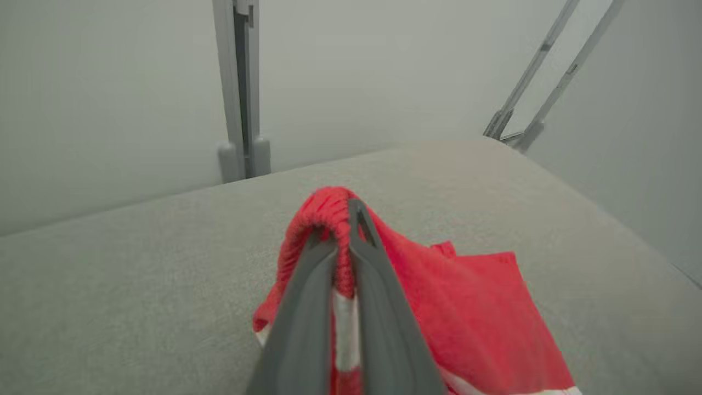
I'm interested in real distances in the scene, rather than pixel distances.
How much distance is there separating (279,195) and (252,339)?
0.183 metres

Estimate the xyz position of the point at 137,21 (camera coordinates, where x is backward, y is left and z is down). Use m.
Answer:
(-0.365, 0.303, -0.241)

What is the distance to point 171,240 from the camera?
0.944 ft

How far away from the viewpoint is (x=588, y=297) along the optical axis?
322 mm

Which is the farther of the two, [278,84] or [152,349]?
[278,84]

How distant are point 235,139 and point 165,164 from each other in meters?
0.140

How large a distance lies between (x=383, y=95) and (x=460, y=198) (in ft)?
1.254

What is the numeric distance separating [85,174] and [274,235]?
40.3 centimetres

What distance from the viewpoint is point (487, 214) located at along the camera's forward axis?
16.00 inches

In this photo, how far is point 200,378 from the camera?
19.5 centimetres

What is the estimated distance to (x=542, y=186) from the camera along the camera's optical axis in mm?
504

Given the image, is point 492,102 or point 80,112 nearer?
point 80,112

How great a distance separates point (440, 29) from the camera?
65.1cm

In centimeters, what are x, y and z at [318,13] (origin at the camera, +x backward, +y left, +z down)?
(-49.2, 5.7, -32.7)

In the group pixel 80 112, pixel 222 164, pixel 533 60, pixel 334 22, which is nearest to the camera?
pixel 80 112

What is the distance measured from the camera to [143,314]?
223 millimetres

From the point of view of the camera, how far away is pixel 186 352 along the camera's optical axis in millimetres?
207

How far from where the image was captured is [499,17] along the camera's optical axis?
2.360ft

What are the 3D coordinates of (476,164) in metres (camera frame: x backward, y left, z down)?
(-0.516, -0.245, -0.048)

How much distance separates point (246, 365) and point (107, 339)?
0.115 meters

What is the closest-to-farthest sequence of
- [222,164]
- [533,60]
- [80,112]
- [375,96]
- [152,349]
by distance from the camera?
[152,349], [80,112], [222,164], [375,96], [533,60]

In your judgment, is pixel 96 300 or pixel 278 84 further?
pixel 278 84

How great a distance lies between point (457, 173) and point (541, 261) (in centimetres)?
19.3
